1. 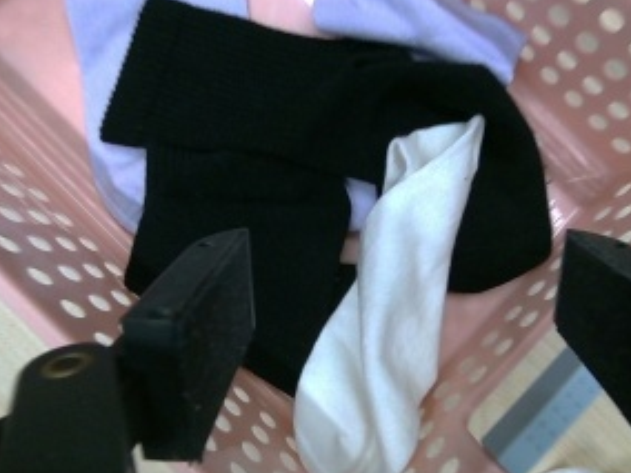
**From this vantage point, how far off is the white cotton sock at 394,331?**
about 7.3 inches

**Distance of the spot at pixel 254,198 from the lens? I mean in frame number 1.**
about 8.0 inches

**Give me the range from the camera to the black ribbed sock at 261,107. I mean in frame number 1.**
about 8.3 inches

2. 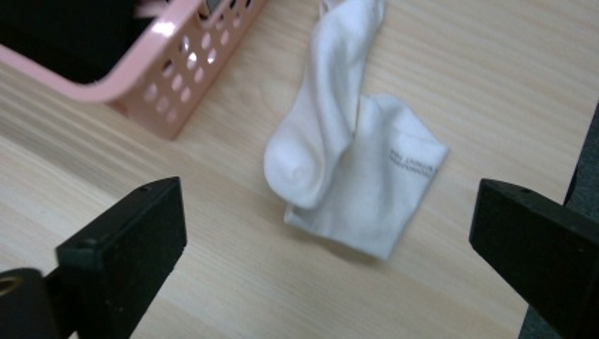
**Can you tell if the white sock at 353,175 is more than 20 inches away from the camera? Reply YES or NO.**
NO

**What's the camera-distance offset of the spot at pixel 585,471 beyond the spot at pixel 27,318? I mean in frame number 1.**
about 2.6 inches

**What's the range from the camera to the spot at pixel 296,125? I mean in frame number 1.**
about 7.9 inches

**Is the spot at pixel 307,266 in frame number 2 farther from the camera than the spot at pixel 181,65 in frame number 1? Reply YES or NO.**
NO

